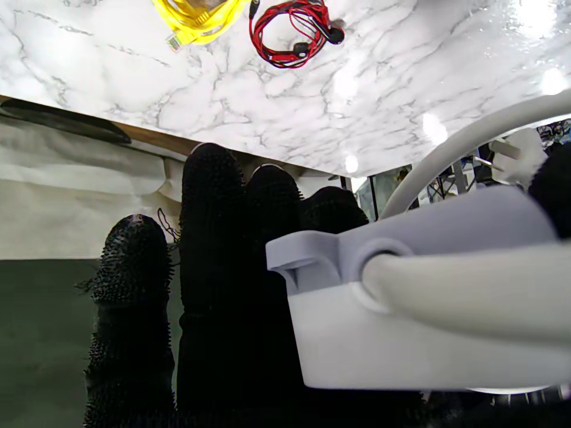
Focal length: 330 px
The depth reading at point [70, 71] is 31.9cm.
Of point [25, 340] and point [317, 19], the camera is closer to point [317, 19].
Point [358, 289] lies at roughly 6.2cm from the camera.
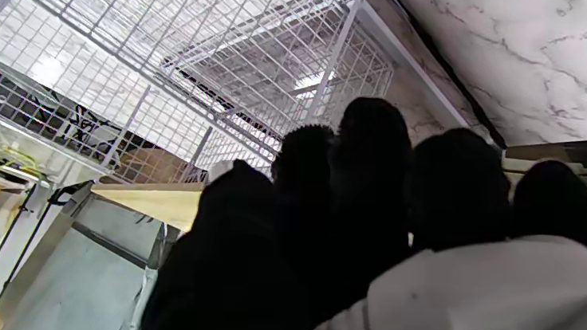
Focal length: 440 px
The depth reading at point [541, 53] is 31.6cm.
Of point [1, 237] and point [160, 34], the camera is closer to point [160, 34].
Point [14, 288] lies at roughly 266.6cm from the camera.
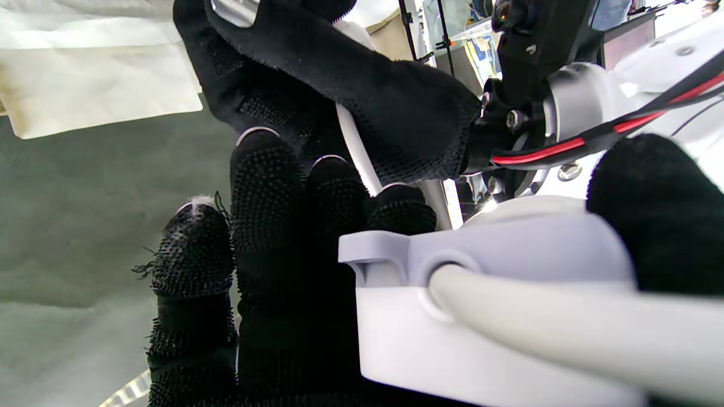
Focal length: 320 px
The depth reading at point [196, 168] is 65.5cm.
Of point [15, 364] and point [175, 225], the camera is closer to point [175, 225].
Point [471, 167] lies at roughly 16.9cm from the camera.
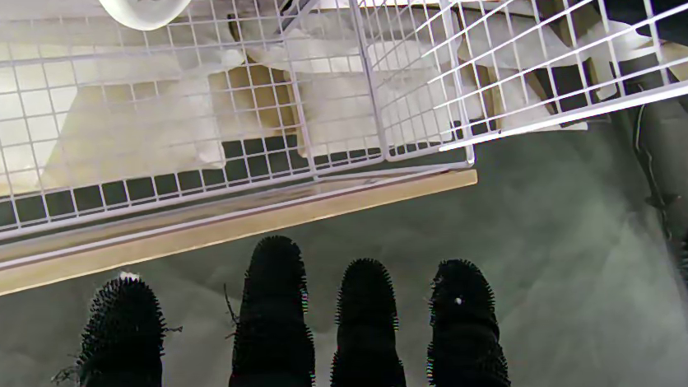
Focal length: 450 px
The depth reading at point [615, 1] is 29.2cm.
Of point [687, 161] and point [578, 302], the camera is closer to point [578, 302].
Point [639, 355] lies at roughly 102.3cm from the camera.
